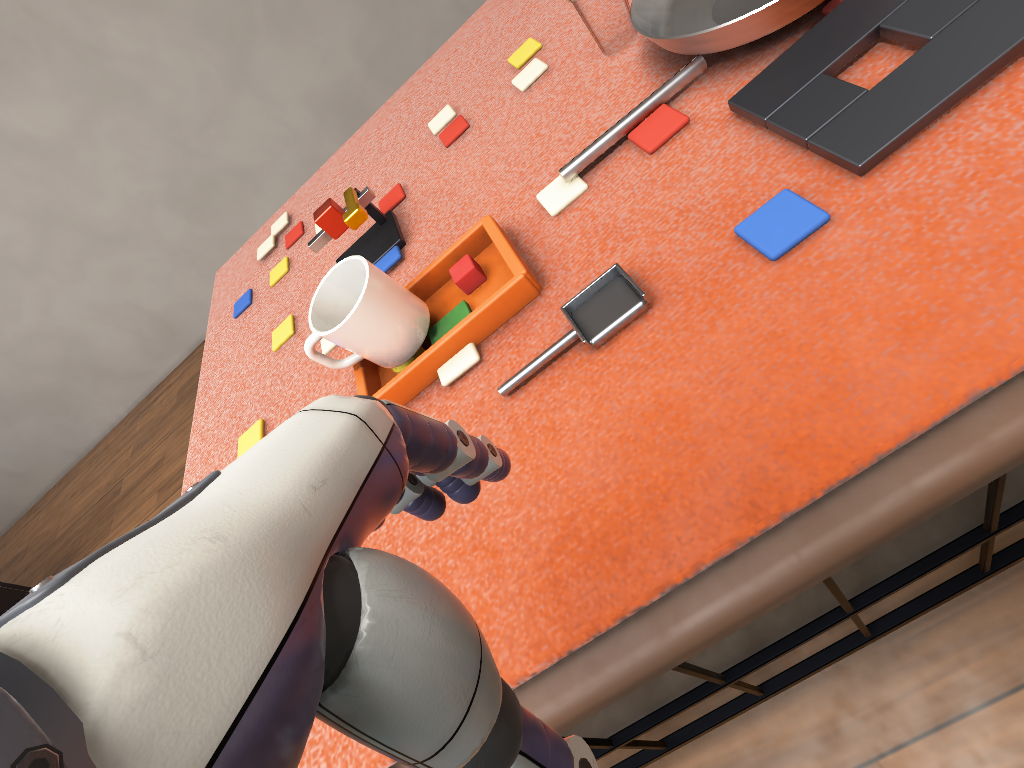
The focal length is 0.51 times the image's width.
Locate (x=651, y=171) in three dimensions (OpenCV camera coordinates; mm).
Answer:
(138, -210, 530)

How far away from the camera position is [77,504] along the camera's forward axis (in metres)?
3.319

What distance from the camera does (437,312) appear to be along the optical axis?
62.0 cm

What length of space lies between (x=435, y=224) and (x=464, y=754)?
70.6 centimetres

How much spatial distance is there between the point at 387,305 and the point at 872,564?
821 mm

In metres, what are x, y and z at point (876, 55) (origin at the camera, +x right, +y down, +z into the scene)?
(0.298, -0.268, 0.438)

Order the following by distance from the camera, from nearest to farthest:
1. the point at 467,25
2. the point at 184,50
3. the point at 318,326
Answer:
1. the point at 318,326
2. the point at 467,25
3. the point at 184,50

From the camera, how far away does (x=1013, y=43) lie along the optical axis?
35.8 centimetres

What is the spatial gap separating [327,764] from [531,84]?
2.706ft

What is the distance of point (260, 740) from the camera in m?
0.066

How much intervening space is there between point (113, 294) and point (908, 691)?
3798mm

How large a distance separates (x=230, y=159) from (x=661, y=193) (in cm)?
299.8

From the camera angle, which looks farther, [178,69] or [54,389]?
[54,389]

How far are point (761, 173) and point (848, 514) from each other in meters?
0.287

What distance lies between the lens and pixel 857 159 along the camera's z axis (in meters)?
0.387

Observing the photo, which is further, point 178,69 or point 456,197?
point 178,69

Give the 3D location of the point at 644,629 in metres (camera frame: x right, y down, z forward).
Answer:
(0.085, 0.157, 0.343)

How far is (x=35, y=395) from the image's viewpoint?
332.4cm

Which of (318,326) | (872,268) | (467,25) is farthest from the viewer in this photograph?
(467,25)

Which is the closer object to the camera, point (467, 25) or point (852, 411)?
point (852, 411)

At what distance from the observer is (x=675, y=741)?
0.897 meters

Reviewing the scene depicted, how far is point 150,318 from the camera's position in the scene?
323.5 centimetres

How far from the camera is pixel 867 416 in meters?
0.314
